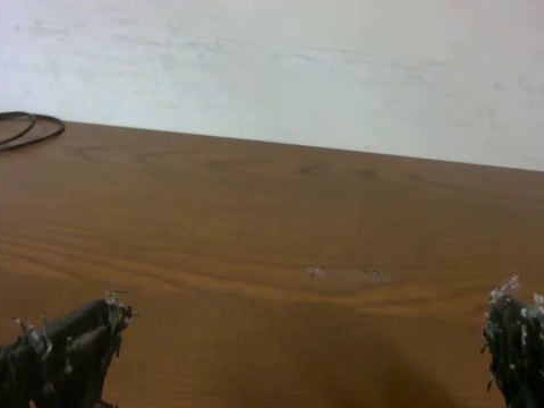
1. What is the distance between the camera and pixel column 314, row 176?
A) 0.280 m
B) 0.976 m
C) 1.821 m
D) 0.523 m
D
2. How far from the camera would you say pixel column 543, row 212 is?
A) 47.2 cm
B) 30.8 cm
A
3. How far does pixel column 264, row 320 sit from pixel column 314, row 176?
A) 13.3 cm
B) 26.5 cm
B
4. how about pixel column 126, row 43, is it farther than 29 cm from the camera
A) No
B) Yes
B
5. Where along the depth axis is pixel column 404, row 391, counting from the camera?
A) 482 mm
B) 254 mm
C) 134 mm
B
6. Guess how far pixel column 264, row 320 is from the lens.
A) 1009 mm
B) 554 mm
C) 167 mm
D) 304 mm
D
